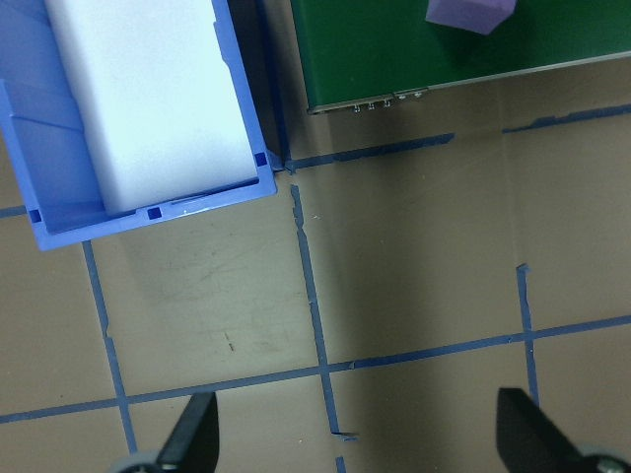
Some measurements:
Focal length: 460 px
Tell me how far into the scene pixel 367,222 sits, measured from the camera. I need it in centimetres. Somewhere near 51 centimetres.
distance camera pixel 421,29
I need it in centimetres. Approximately 41 centimetres.
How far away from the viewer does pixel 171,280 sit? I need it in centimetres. Its depth is about 52 centimetres.
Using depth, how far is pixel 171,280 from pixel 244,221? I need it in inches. I'd say 4 inches.
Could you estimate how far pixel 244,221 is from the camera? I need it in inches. Pixel 244,221 sits about 20 inches away.
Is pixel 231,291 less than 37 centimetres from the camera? no
